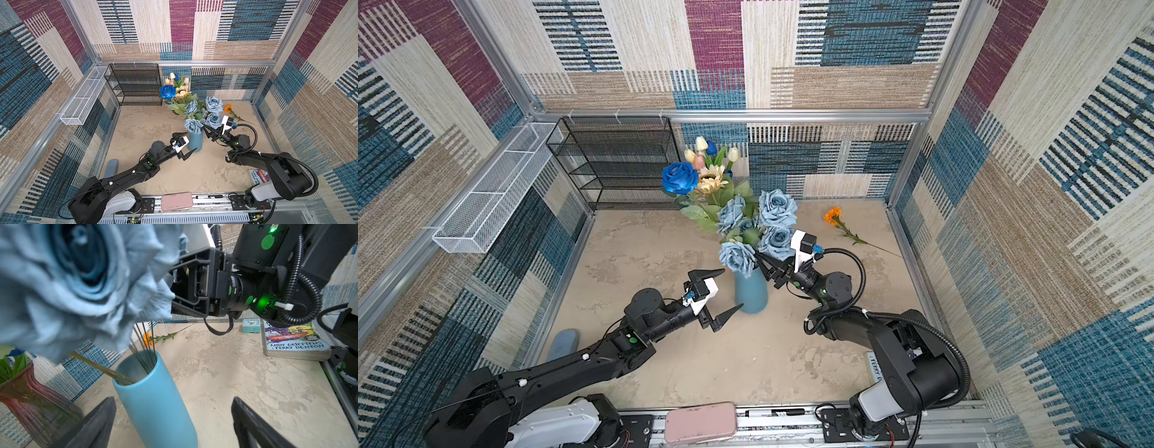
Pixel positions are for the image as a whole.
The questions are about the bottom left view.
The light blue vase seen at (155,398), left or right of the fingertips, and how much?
0.8 inches to the left

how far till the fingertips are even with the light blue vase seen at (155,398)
1.8 inches

